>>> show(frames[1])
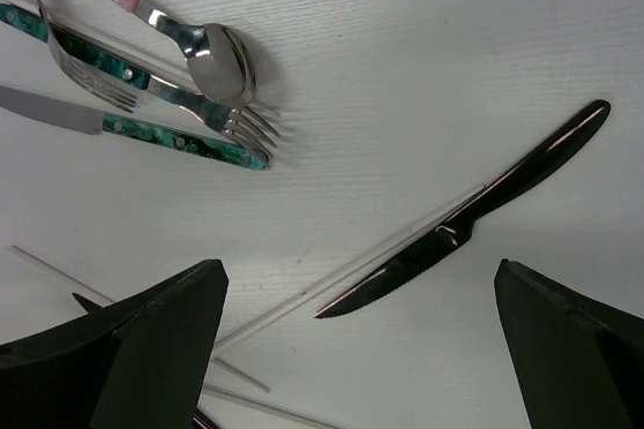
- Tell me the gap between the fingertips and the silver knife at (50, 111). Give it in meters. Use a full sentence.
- Measured from the fingertips, the silver knife at (50, 111) is 0.279m away.
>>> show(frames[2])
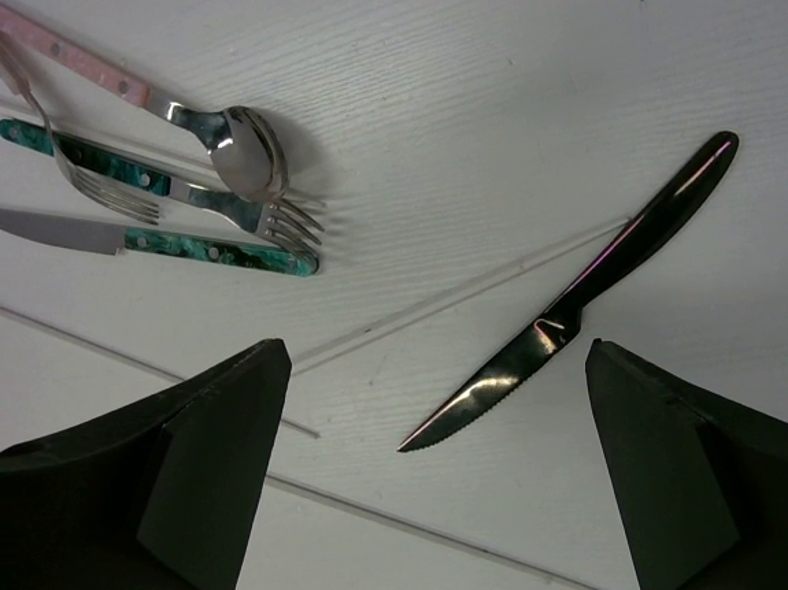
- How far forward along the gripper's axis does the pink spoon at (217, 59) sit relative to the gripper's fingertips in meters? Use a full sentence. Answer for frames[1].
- The forward distance from the fingertips along the tool axis to the pink spoon at (217, 59) is 0.145m.
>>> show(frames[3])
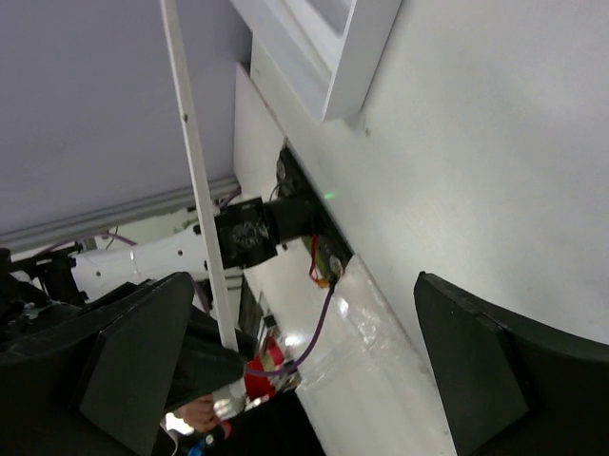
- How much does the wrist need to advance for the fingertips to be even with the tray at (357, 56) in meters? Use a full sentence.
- Projected onto the approach axis, the distance from the fingertips to the tray at (357, 56) comes to 0.220m.
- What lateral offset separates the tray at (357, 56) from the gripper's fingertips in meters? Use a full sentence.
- Lining my fingers up with the tray at (357, 56) takes a sideways move of 0.044m right.
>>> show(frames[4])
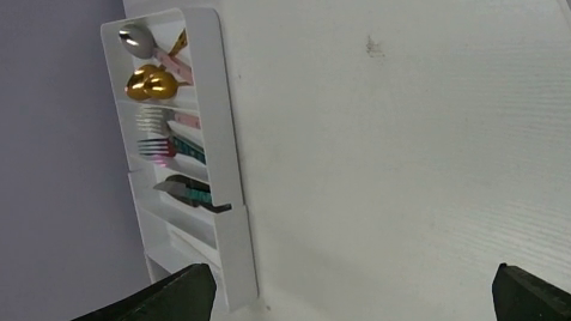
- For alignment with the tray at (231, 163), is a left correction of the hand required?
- yes
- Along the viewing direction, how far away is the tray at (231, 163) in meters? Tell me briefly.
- The camera is separated from the tray at (231, 163) by 0.524m.
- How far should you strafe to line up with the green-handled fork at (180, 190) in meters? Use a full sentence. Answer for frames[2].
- The lateral move that lines the hand up with the green-handled fork at (180, 190) is 0.134m left.
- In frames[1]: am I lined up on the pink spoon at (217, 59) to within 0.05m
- no
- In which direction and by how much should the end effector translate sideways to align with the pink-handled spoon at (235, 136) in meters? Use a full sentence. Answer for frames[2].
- With respect to the gripper tips, the lateral displacement of the pink-handled spoon at (235, 136) is 0.094m left.
